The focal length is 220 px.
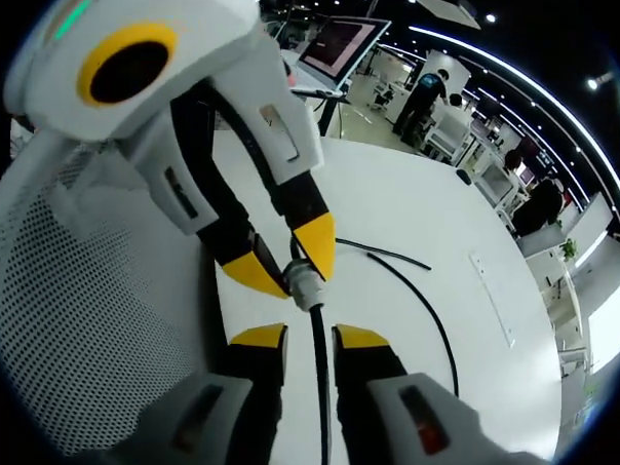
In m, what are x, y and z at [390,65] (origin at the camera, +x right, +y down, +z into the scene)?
(1.959, -4.119, 3.875)

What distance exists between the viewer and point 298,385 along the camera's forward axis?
0.198 m

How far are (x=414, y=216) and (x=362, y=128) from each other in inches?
108.60

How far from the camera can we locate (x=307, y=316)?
25.5 cm

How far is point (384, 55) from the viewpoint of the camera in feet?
12.470

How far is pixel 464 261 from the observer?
0.430 metres

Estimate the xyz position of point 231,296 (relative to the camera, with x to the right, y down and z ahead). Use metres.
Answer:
(-0.095, 0.077, 0.242)

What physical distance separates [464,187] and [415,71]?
5049 millimetres

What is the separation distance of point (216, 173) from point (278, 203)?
1.32 inches

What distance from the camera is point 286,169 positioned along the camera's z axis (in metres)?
0.086

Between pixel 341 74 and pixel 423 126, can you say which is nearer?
pixel 341 74

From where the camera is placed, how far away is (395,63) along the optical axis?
379.4cm

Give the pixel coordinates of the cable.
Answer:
[322,384]

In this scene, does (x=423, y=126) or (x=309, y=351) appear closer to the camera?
(x=309, y=351)

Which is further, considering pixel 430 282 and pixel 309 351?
pixel 430 282

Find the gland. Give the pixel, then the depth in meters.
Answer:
(304, 284), 0.112 meters

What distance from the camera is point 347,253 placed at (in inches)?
13.29

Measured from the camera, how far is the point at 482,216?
66.0 cm

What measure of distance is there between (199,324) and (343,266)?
215 mm
